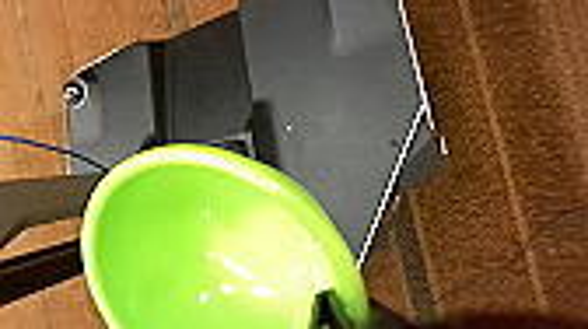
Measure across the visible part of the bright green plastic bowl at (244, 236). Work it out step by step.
Actual size ≈ 11.5 cm
Edge pixels: (82, 236), (341, 236)
Apparent size = 341 - 82 = 259 px
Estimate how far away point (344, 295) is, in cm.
11.8
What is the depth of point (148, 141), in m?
0.558
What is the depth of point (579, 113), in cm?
58.1
